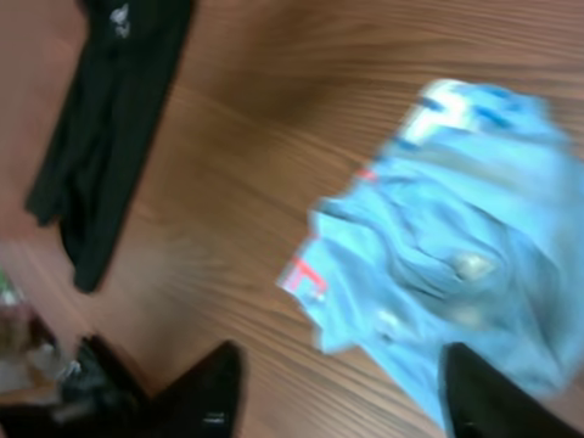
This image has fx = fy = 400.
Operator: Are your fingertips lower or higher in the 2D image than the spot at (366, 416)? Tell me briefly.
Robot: In the 2D image, the fingertips appear higher than the spot at (366, 416).
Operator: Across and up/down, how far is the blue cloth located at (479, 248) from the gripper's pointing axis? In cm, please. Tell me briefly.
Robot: Move the gripper 8.8cm to the right and 5.3cm down.
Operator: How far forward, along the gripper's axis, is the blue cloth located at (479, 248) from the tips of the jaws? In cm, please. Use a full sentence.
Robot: Measured along the approach axis, the fingertips are short of the blue cloth located at (479, 248) by 15.3cm.
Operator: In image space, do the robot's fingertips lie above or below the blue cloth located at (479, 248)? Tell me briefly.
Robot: The robot's fingertips appear below the blue cloth located at (479, 248) in the frame.
